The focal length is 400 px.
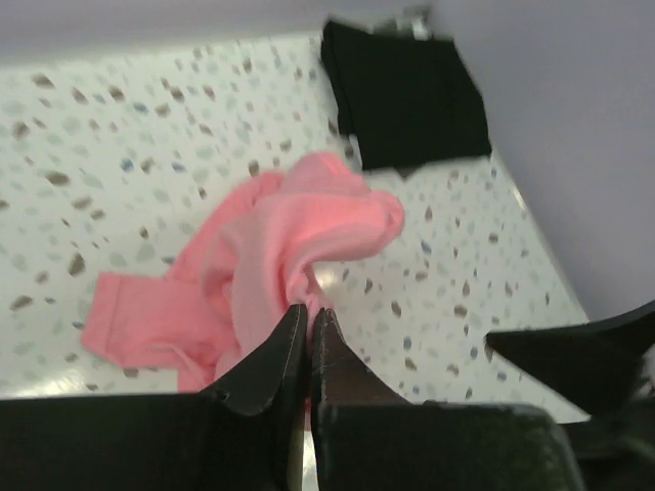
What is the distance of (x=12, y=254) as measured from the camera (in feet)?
1.312

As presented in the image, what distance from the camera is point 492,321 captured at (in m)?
0.562

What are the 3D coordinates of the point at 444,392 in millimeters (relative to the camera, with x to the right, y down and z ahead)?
(141, 183, 506)

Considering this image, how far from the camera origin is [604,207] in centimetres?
58.6

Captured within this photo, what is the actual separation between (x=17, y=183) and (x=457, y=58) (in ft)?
2.075

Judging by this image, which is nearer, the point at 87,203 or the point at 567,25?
the point at 87,203

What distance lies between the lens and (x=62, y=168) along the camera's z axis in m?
0.440

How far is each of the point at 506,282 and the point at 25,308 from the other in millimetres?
596

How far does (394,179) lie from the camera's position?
1.908ft

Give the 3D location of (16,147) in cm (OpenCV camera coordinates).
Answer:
(-34.7, -11.1, 43.1)

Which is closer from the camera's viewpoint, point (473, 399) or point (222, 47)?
point (473, 399)

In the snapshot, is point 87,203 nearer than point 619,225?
Yes

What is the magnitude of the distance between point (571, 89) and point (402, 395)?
49.5 centimetres

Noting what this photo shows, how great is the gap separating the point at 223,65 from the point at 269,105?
0.084 metres

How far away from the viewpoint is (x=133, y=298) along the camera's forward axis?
0.421 metres

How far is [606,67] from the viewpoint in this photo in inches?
20.80

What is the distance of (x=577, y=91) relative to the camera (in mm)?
568
